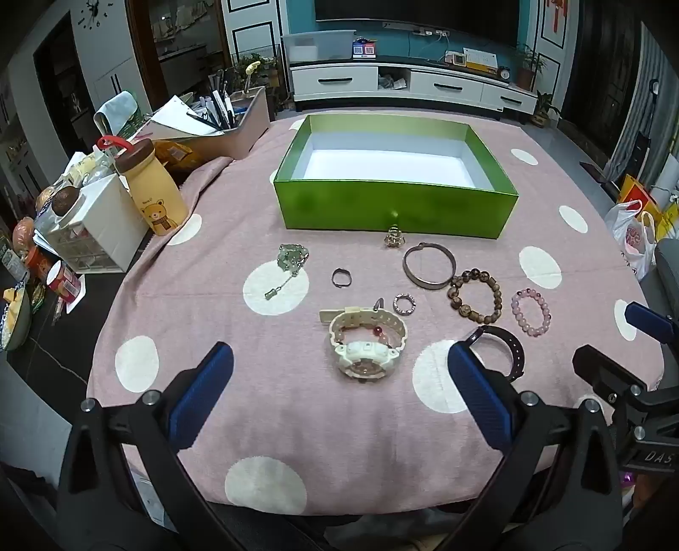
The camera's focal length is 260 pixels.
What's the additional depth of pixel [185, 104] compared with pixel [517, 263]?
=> 4.7 in.
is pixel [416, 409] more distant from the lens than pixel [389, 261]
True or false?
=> False.
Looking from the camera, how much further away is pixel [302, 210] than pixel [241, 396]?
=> 3.5 in.
